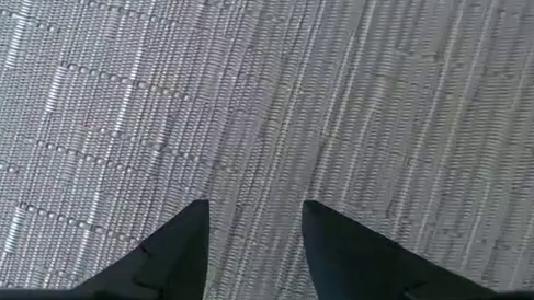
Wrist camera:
Given the gripper's current pointing direction, how far ahead of the fingertips is the placemat seen at [195, 85]?
A) 6.1 cm
B) 3.7 cm
B
Which side of the fingers is the placemat seen at [195, 85] on, and how far over?
2.0 cm to the left.
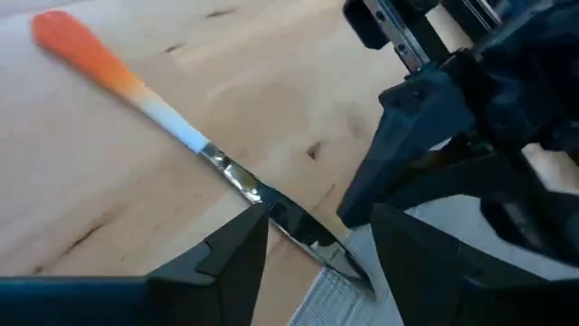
Given the gripper's current pointing direction, how far ahead of the fingertips is the knife seen at [245, 185]?
A) 10.0 cm
B) 5.1 cm
B
Which side of the fingers is the knife seen at [245, 185] on, and how far over?
A) 3.6 cm to the right
B) 3.6 cm to the left
B
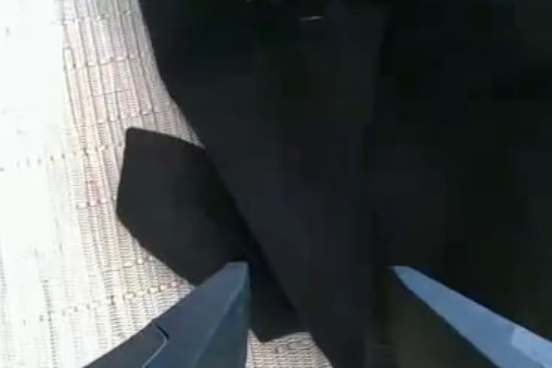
Given the gripper's current pointing direction, how far ahead of the fingertips is the napkin seen at [472, 157]?
A) 3.2 cm
B) 1.9 cm
C) 1.1 cm
D) 5.5 cm
D
Which side of the fingers is the napkin seen at [472, 157] on, and how far over?
A) 5.2 cm to the right
B) 5.2 cm to the left
A
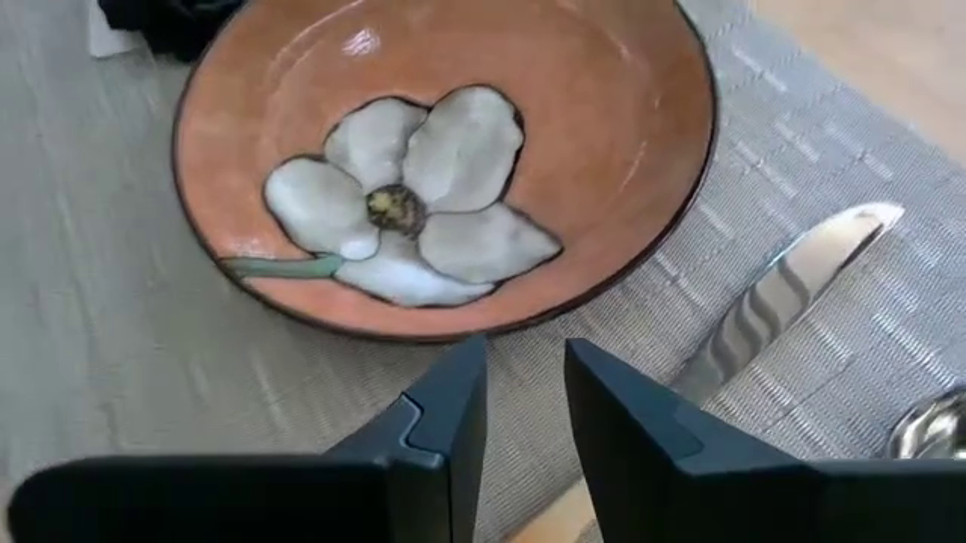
Given the gripper's current pointing direction, how far ahead of the fingertips is the knife seen at [773, 302]?
A) 3.5 cm
B) 11.9 cm
C) 6.4 cm
C
Which side of the fingers is the knife seen at [773, 302] on, and how far over?
A) 9.3 cm to the left
B) 9.3 cm to the right
B
